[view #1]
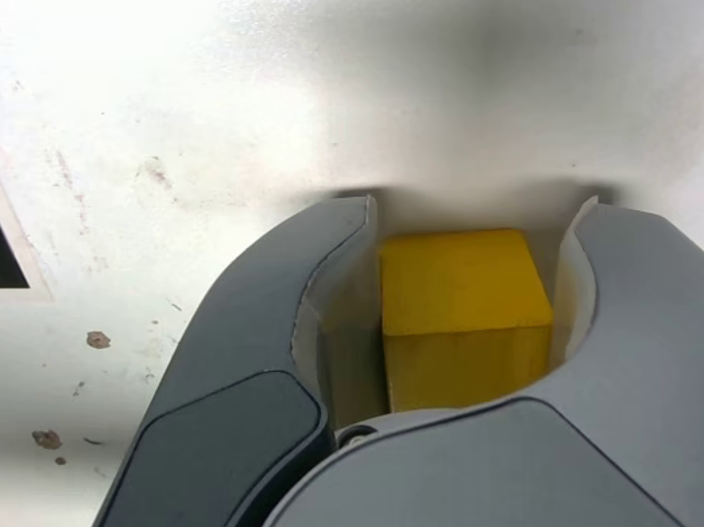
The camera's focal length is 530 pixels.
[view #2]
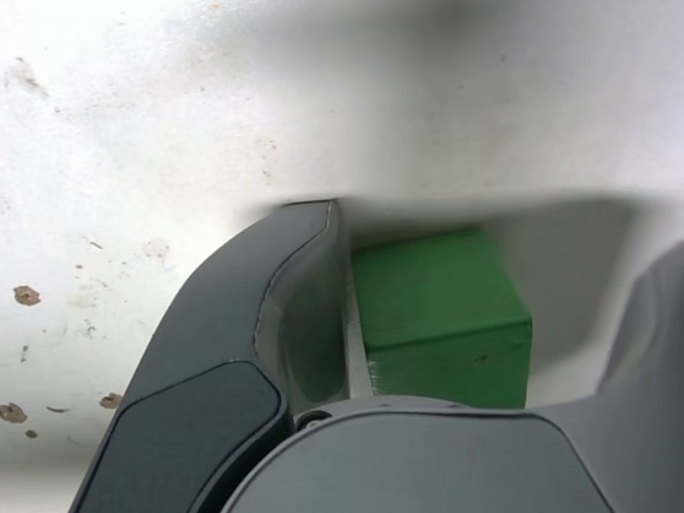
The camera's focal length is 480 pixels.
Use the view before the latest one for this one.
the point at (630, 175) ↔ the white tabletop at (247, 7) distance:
107 millimetres
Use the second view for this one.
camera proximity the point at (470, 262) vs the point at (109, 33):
The point at (109, 33)
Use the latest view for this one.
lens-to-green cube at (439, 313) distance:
121 millimetres
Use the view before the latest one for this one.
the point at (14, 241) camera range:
156 millimetres
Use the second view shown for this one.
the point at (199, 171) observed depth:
126 millimetres
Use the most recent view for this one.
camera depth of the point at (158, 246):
139 millimetres
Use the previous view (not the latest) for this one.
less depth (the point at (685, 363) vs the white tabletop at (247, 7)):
The point at (685, 363)
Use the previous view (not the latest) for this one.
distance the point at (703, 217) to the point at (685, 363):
105 millimetres
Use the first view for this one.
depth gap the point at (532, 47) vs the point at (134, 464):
51 millimetres
